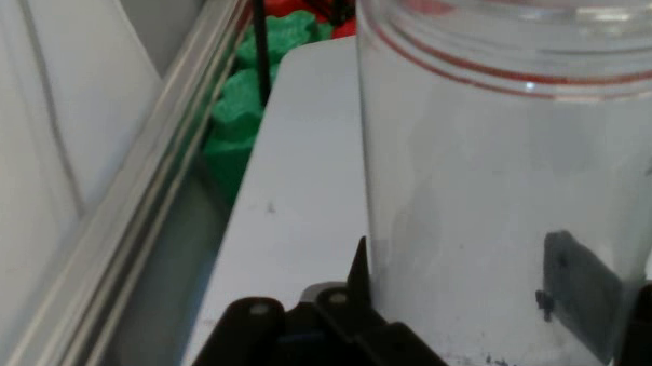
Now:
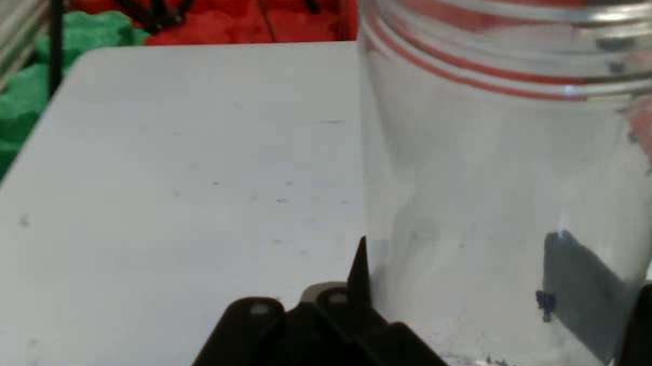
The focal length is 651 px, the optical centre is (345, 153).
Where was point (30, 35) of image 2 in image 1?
[231, 44]
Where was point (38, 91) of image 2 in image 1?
[249, 94]
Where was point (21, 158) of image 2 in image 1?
[254, 154]
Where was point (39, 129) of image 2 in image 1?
[263, 126]
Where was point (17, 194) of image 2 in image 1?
[259, 186]
